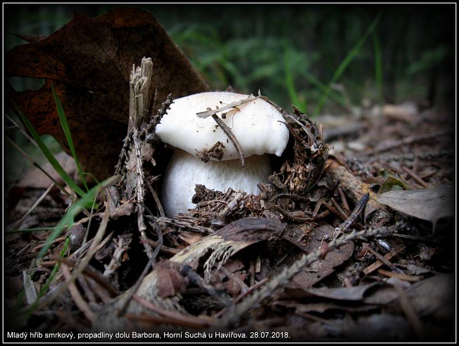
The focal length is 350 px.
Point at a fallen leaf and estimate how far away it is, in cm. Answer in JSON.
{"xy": [97, 80], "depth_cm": 16.8}
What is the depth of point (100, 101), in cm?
17.2
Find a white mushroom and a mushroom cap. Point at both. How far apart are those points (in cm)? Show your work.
White mushroom: pixel (206, 133), depth ≈ 13.9 cm
Mushroom cap: pixel (240, 121), depth ≈ 13.9 cm
Gap in the image plane ≈ 1.4 cm
Depth gap = 13.9 - 13.9 = 0.0 cm
Total distance = sqrt(gap in the image plane^2 + depth gap^2) = sqrt(1.4^2 + 0.0^2) = 1.4 cm
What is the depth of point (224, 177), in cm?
15.5
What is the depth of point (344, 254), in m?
0.125
